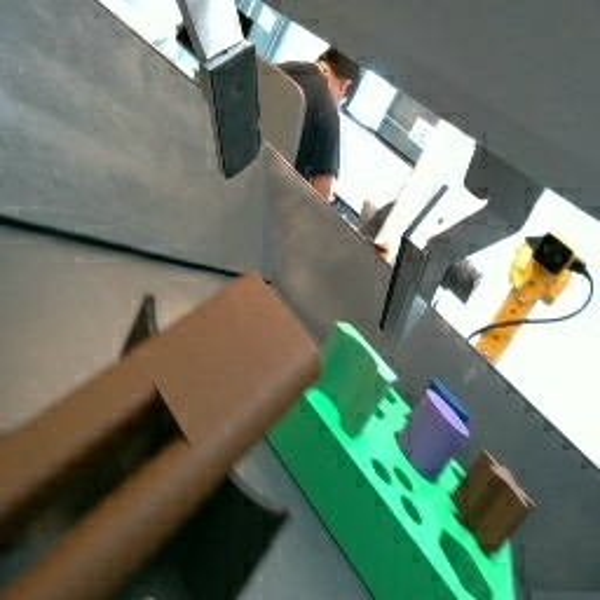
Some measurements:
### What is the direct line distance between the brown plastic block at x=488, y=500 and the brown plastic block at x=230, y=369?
28.0 cm

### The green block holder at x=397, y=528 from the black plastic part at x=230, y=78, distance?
25.3 cm

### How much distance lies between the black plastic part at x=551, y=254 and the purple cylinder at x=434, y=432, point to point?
33.0 cm

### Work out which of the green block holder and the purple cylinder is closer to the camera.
the green block holder

